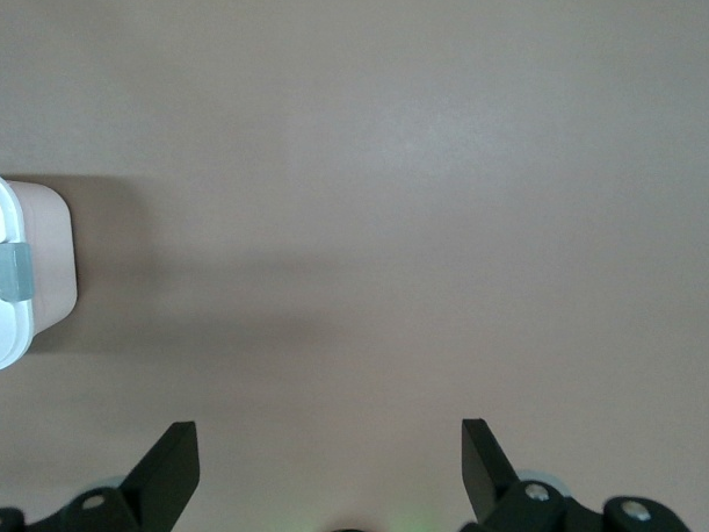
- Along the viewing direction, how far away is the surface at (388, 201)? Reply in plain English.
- It's roughly 61.9 cm from the lens.
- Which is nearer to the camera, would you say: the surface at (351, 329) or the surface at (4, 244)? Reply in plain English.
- The surface at (4, 244).
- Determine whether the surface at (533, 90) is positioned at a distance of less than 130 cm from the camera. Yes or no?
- yes
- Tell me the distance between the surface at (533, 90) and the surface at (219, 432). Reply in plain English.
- Somewhere around 66.3 cm.
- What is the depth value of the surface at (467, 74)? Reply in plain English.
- Roughly 58.9 cm.
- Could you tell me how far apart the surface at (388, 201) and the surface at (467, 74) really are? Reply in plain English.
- Estimated: 19.6 cm.
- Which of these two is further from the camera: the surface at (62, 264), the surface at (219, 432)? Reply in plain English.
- That would be the surface at (219, 432).
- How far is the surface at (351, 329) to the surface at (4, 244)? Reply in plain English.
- Close to 42.1 cm.
